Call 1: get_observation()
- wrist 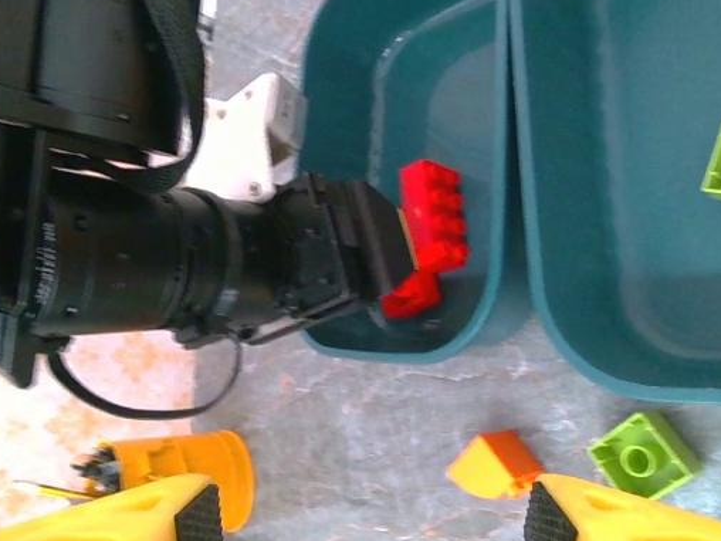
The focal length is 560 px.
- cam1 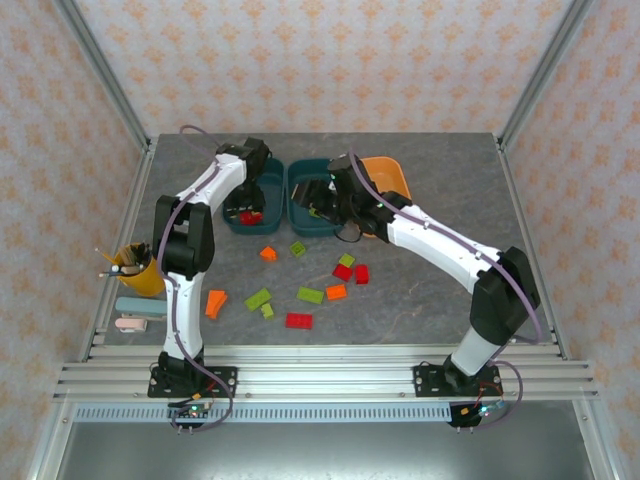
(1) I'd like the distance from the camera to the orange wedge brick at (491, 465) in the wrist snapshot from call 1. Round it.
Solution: It's roughly 28 cm from the lens.
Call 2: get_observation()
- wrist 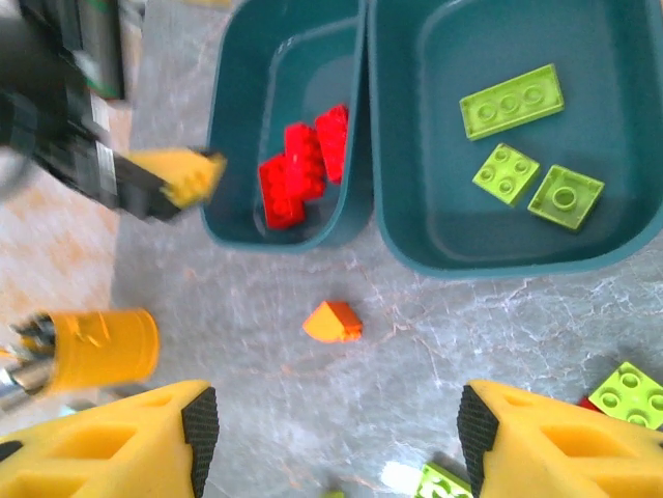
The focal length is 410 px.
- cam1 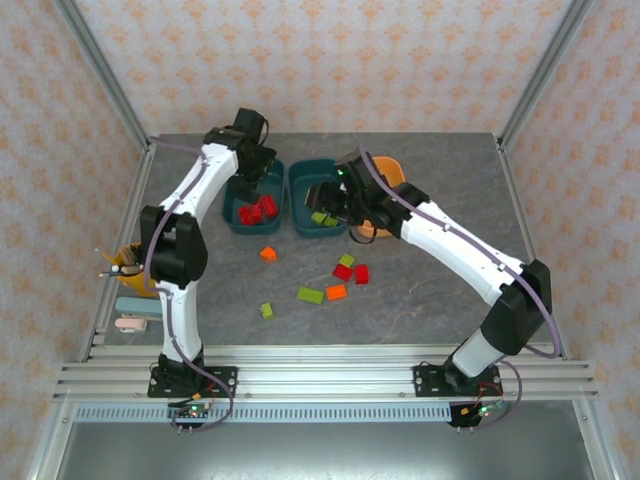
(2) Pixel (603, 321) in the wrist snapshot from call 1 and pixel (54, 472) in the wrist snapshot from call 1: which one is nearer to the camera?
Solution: Pixel (603, 321) in the wrist snapshot from call 1, it seems.
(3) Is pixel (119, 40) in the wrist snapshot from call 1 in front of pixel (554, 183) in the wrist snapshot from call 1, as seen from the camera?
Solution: Yes
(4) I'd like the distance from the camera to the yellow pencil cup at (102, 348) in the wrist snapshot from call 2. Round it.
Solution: That's 44 cm.
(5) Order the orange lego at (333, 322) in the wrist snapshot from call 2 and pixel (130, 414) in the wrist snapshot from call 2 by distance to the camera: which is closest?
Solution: The nearer one is pixel (130, 414) in the wrist snapshot from call 2.
